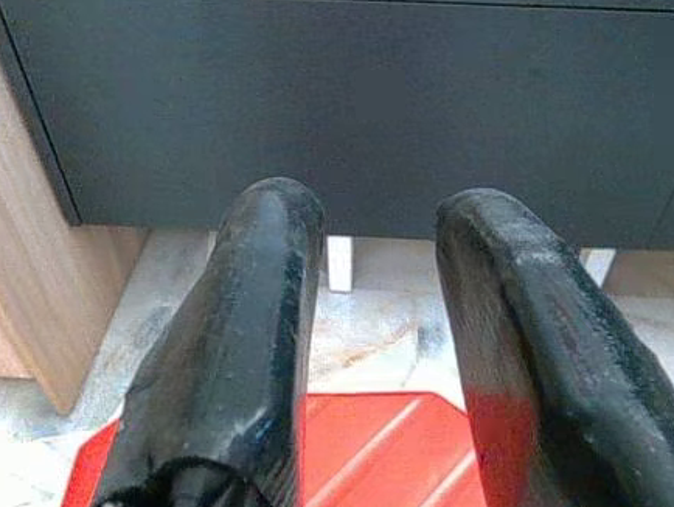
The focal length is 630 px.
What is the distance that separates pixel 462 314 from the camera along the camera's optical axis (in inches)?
3.49

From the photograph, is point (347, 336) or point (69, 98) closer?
point (69, 98)

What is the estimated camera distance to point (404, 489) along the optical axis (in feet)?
1.210

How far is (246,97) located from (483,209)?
650 millimetres

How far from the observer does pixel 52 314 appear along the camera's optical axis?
0.839 meters

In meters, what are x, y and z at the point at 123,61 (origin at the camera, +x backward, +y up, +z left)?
(-0.677, 0.207, 0.230)

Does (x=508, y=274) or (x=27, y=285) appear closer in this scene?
(x=508, y=274)

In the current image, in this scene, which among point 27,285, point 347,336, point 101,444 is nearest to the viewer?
point 101,444

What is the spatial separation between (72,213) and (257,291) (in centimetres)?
85.4

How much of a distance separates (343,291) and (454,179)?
0.376 metres

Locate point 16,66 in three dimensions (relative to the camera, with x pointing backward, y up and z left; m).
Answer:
(-0.690, 0.205, 0.350)

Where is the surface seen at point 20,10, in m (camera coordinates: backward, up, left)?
(-0.643, 0.248, 0.322)

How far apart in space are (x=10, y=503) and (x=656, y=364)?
3.078 ft

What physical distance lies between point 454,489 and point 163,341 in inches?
13.35

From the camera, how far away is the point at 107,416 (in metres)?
0.909

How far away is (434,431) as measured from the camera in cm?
39.6

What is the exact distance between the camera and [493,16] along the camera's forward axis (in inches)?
24.41

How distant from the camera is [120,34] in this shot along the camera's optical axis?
0.656 meters

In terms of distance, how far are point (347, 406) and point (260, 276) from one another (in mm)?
358

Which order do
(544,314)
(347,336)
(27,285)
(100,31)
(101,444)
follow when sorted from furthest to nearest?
(347,336) > (27,285) > (100,31) > (101,444) > (544,314)

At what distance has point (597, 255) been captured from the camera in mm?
943

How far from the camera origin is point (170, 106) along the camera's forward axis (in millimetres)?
716

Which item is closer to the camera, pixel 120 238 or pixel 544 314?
pixel 544 314
